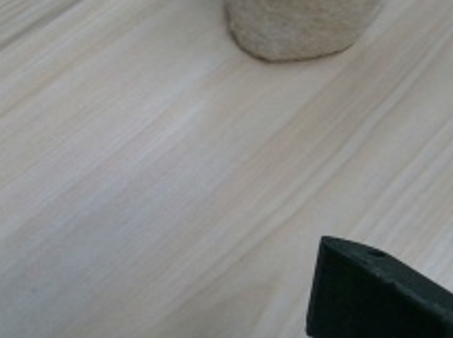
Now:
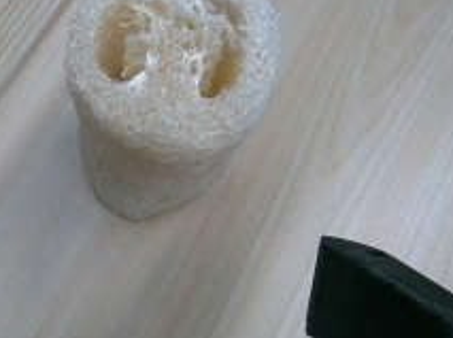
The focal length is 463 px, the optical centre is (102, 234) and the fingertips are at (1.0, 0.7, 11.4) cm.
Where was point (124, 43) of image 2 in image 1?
out of view
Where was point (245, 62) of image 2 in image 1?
out of view
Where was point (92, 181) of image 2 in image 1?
[230, 21]
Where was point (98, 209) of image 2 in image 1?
[232, 47]
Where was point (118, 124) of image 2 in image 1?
out of view
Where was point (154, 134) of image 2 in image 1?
out of view
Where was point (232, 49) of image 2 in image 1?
out of view
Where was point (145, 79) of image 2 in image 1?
out of view
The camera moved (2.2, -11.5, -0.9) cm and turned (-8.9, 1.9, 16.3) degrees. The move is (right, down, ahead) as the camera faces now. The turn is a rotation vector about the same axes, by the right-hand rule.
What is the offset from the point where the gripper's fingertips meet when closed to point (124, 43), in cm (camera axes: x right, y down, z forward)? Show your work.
In image 1: out of view, so can't triangulate
Estimated depth ≈ 13.9 cm
Right of the camera = (x − centre x) × depth ÷ focal length = (124 − 102) × 13.9 ÷ 463 = 0.7 cm
Down from the camera = (y − centre y) × depth ÷ focal length = (43 − 234) × 13.9 ÷ 463 = -5.7 cm
From the fingertips = (right, down, depth) − fingertips = (0.7, -5.7, 13.9) − (1.0, 0.7, 11.4) = (-0.3, -6.4, 2.5) cm
Between the fingers? no
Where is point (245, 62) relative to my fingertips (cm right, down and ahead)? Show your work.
In image 1: out of view, so can't triangulate
Estimated depth ≈ 12.5 cm
Right of the camera = (x − centre x) × depth ÷ focal length = (245 − 102) × 12.5 ÷ 463 = 3.9 cm
Down from the camera = (y − centre y) × depth ÷ focal length = (62 − 234) × 12.5 ÷ 463 = -4.6 cm
From the fingertips = (right, down, depth) − fingertips = (3.9, -4.6, 12.5) − (1.0, 0.7, 11.4) = (2.9, -5.3, 1.1) cm
Between the fingers? no
